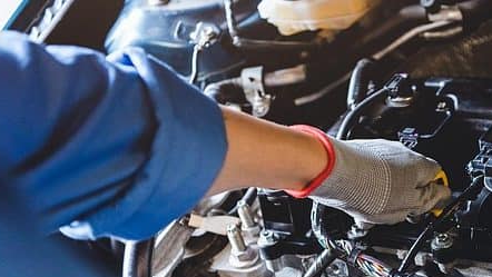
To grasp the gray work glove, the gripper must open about 0.09 m.
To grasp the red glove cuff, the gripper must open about 0.07 m.
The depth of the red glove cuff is 1.40 m.
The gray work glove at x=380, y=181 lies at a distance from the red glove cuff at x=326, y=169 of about 0.07 m.
